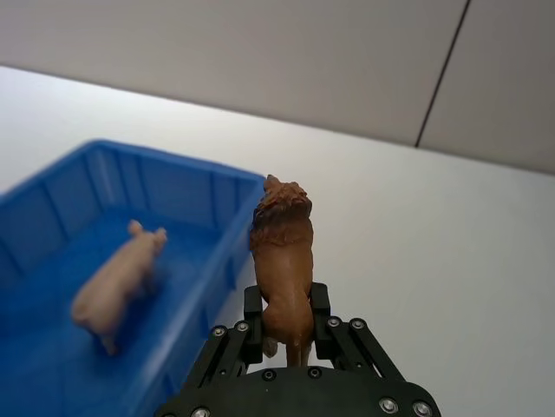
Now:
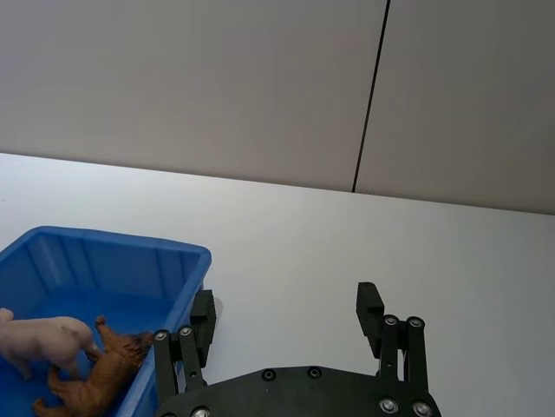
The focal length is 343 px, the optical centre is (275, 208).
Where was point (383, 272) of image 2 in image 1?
[447, 230]
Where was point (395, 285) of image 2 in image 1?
[459, 245]
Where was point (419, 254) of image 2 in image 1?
[489, 217]
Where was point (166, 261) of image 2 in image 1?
[220, 186]
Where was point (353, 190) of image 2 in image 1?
[417, 144]
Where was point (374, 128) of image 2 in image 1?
[453, 74]
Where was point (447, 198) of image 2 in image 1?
[525, 163]
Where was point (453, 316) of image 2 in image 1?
[525, 285]
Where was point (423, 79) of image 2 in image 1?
[527, 14]
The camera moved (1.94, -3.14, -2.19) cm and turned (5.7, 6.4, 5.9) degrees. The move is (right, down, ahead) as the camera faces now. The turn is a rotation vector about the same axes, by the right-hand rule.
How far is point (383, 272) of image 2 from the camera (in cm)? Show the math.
Same point in image 1: (447, 230)
Lens distortion: small
Corrected for the turn = (447, 230) rotated by (-5.7, -6.4, -5.9) degrees = (406, 247)
Disparity in y = 247 − 272 = -25 px
Pixels from centre = 247 − 208 = 39 px
Depth = (focal length × move down − pixels from centre × move ahead) / disparity = (343 × (-3.14) − 39 × (-2.19)) / (-25) = (-1077.02 − (-85.41)) / (-25) = -991.61 / (-25) = 39.7 cm
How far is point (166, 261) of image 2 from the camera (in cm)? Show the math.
Same point in image 1: (220, 186)
Lens distortion: small
Corrected for the turn = (220, 186) rotated by (-5.7, -6.4, -5.9) degrees = (180, 228)
Disparity in y = 228 − 261 = -33 px
Pixels from centre = 228 − 208 = 20 px
Depth = (focal length × move down − pixels from centre × move ahead) / disparity = (343 × (-3.14) − 20 × (-2.19)) / (-33) = (-1077.02 − (-43.8)) / (-33) = -1033.22 / (-33) = 31.3 cm
